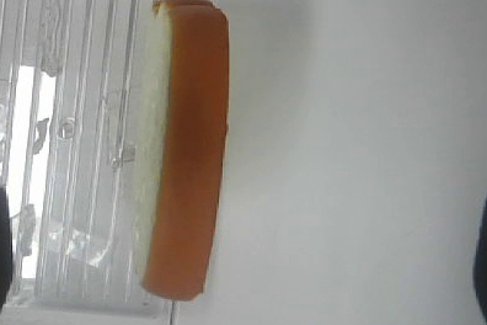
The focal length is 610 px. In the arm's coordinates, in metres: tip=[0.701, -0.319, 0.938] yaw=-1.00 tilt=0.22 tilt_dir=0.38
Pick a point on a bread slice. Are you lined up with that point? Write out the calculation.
Bread slice: pixel (185, 60)
Where the gripper would land: (236, 146)
Offset right in the picture ≈ -0.016 m
Offset up in the picture ≈ 0.026 m
Picture right, in the arm's axes = (cos(yaw), sin(yaw)) = (cos(-1.00), sin(-1.00)) = (0.540, -0.841)
Picture up, in the arm's axes = (-sin(yaw), cos(yaw)) = (0.841, 0.540)
Move = offset right × picture right + offset up × picture up = -0.016 × (0.540, -0.841) + 0.026 × (0.841, 0.540) = (0.013, 0.027) m
New position = tip + move = (0.701, -0.319) + (0.013, 0.027) = (0.714, -0.292) m
Length of the move = √(0.013² + 0.027²) = 0.030 m
Lined up (within 0.02 m)? 0.030 ≥ 0.02, so no
